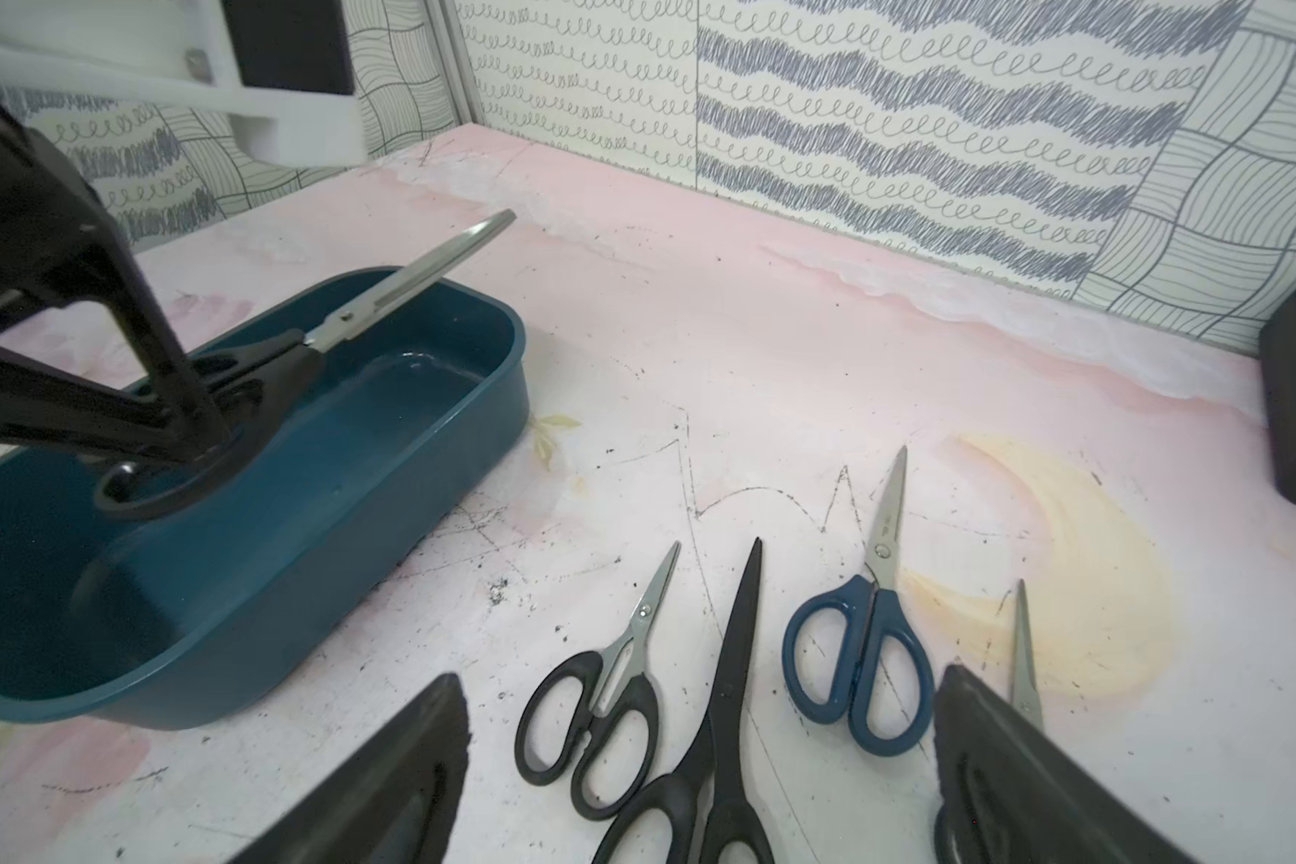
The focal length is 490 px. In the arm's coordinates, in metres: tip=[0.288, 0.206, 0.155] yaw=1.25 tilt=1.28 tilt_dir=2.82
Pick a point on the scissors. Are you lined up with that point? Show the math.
Scissors: pixel (871, 605)
Going straight down, the gripper lands at: (688, 831)
Offset right in the picture ≈ 0.090 m
Offset up in the picture ≈ 0.086 m
Picture right, in the arm's axes = (cos(yaw), sin(yaw)) = (cos(1.25), sin(1.25)) = (0.315, 0.949)
Picture up, in the arm's axes = (-sin(yaw), cos(yaw)) = (-0.949, 0.315)
Move = offset right × picture right + offset up × picture up = 0.090 × (0.315, 0.949) + 0.086 × (-0.949, 0.315) = (-0.053, 0.112) m
Goal = tip + move = (0.288, 0.206) + (-0.053, 0.112) = (0.235, 0.318) m
Distance to move = √((-0.053)² + 0.112²) = 0.124 m
Lined up (within 0.02 m)? 0.124 ≥ 0.02, so no
